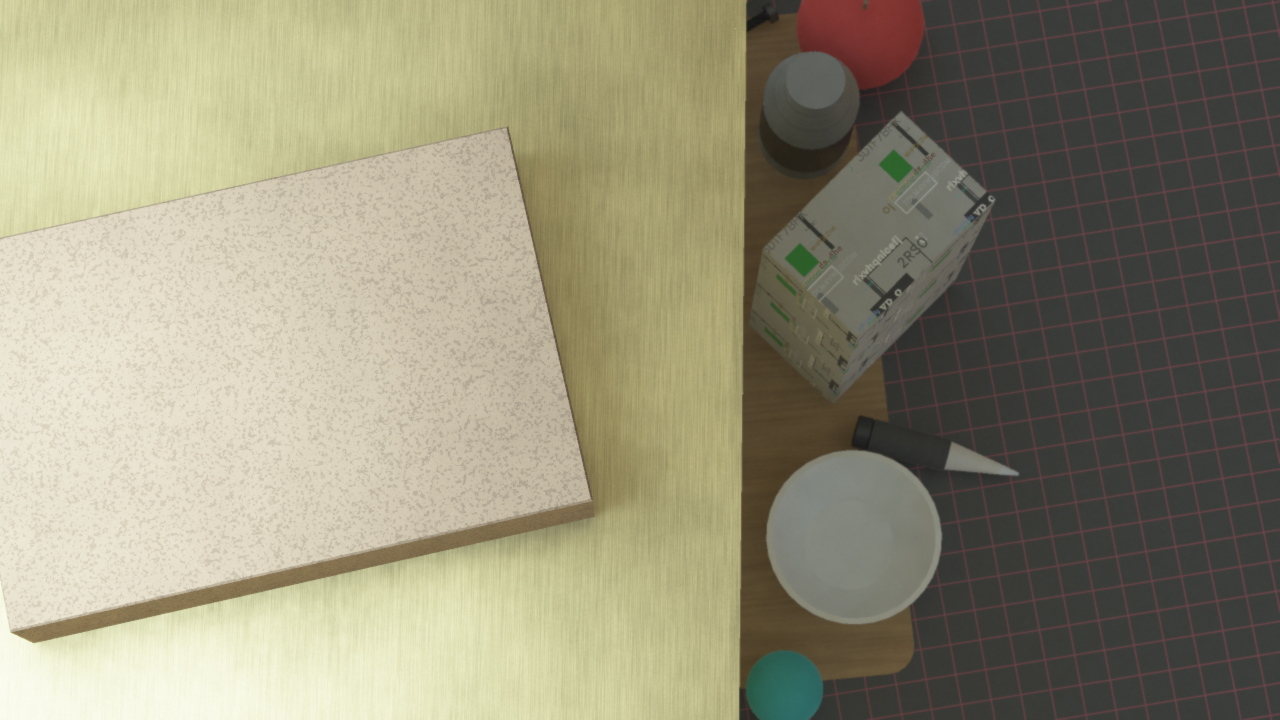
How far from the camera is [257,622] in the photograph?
1106mm

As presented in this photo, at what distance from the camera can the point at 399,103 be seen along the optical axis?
1.144 m

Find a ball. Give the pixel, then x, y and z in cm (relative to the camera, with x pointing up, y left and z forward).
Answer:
[784, 687], at (-16.6, -7.3, 149.6)

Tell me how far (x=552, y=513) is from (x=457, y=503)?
0.036m

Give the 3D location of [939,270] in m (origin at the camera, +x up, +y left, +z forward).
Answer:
(0.044, -0.148, 1.454)

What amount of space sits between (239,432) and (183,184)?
0.117 meters

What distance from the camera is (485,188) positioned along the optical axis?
1.093 m

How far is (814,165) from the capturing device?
1559 millimetres

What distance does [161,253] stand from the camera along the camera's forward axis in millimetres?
1088

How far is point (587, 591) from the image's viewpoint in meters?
1.109

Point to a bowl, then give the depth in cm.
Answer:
(854, 537), 154.6 cm

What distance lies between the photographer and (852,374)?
151.9 cm

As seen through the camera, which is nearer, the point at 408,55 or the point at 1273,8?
the point at 408,55

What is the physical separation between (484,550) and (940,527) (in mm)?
456

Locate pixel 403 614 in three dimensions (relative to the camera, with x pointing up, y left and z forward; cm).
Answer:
(-9.6, 8.9, 110.7)

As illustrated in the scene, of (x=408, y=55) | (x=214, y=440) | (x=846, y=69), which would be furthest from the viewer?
(x=846, y=69)

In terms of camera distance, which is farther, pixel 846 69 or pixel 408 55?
pixel 846 69

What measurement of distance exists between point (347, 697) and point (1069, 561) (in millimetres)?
559

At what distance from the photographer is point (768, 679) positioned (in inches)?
59.01
